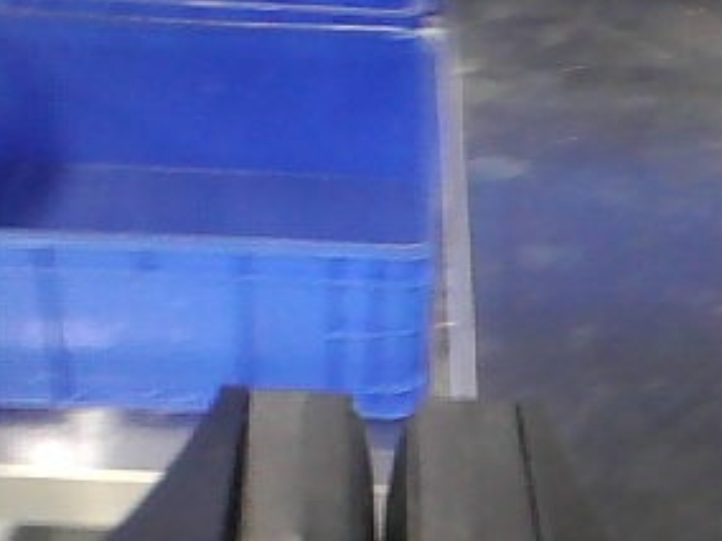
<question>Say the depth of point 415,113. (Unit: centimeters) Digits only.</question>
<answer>114.9</answer>
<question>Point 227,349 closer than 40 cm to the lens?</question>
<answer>No.</answer>
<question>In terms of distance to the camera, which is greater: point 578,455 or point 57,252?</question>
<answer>point 57,252</answer>
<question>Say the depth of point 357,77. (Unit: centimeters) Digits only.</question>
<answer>113.5</answer>
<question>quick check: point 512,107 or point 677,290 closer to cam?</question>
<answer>point 677,290</answer>
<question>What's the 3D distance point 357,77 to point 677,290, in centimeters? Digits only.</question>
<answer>71.8</answer>
